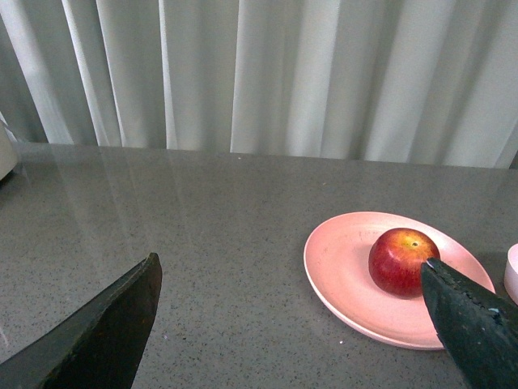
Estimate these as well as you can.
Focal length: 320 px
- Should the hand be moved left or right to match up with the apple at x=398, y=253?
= right
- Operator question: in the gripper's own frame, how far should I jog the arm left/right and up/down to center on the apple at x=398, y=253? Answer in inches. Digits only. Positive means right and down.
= 5.9, 6.5
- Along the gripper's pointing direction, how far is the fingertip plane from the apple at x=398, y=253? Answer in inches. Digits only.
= 8.1
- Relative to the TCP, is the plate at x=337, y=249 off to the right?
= Yes.
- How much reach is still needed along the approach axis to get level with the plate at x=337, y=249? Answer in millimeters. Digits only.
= 283
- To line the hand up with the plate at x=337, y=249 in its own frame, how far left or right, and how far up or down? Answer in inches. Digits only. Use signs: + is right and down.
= 4.0, 8.7
